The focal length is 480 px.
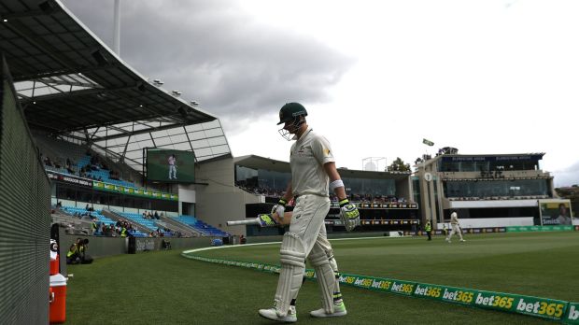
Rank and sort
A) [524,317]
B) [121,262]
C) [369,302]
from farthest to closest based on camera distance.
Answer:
[121,262] → [369,302] → [524,317]

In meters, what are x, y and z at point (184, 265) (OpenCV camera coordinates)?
(-3.68, 3.61, 16.81)

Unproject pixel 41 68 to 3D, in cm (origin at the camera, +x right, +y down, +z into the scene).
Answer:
(-1630, -617, 3155)

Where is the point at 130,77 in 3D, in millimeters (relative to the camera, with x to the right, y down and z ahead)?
(-11923, -6328, 35938)

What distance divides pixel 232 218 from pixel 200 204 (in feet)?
16.5

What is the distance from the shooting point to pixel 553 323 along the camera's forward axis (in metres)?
4.68

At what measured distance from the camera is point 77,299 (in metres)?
8.16

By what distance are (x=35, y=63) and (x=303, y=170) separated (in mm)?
30698

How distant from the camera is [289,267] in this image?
198 inches

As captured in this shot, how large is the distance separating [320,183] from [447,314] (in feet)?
6.87

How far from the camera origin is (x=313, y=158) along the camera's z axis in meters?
5.43

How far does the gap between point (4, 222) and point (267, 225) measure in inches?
133

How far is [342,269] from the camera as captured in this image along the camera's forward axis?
1253 centimetres

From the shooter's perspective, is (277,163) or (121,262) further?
(277,163)

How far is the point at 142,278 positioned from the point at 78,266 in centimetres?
750

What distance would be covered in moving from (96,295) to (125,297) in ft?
2.81

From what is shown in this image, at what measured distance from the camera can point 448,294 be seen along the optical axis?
6.26m

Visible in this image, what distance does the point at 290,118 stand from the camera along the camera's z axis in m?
5.57

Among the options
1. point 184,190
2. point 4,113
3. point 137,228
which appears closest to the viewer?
point 4,113

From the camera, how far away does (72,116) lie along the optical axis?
45.1 metres

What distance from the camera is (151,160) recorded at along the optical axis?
2045 inches

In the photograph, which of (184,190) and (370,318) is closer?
(370,318)

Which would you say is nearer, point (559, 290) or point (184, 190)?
point (559, 290)
